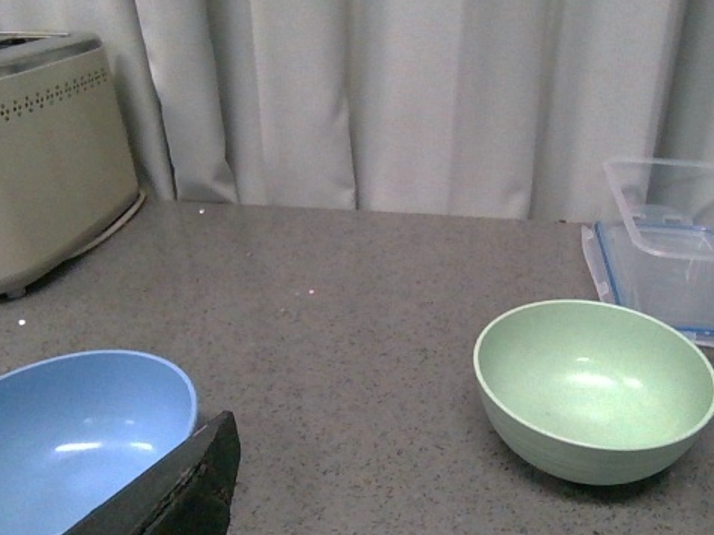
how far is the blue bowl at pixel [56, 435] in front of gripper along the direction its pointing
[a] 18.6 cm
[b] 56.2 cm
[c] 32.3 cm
[a] 18.6 cm
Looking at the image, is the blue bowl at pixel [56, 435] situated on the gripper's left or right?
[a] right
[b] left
[b] left
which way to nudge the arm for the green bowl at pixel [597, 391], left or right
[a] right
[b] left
[a] right
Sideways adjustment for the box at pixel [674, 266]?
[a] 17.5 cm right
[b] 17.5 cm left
[a] 17.5 cm right
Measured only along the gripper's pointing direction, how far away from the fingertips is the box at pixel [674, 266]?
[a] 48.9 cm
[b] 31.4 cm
[b] 31.4 cm
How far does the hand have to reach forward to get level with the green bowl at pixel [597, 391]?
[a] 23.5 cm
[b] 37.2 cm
[a] 23.5 cm
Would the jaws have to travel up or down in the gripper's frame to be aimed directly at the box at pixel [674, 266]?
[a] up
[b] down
[b] down
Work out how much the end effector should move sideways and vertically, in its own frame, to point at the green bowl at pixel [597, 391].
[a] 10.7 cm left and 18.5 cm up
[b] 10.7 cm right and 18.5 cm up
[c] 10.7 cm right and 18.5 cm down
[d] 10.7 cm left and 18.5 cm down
[c] 10.7 cm right and 18.5 cm down
